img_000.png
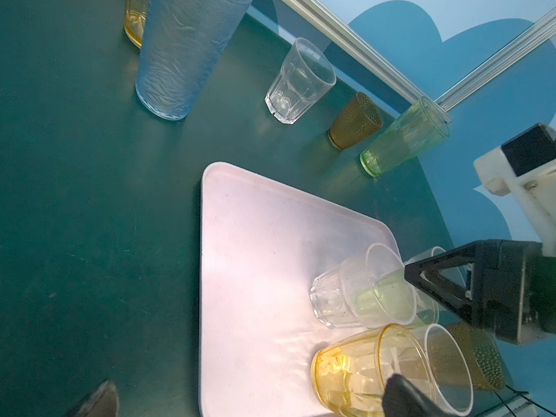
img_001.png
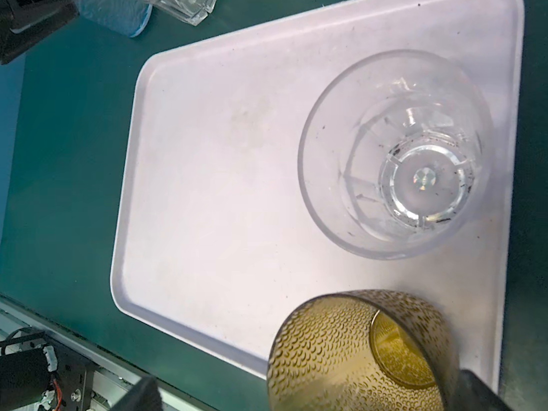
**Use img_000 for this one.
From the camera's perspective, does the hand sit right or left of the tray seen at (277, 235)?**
Left

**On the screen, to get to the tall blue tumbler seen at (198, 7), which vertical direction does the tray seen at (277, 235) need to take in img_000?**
Up

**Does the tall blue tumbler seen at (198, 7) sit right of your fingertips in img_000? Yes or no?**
No

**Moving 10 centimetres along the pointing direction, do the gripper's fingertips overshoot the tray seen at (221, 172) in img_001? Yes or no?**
No

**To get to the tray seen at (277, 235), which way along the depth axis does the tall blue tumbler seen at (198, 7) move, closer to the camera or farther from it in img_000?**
Farther

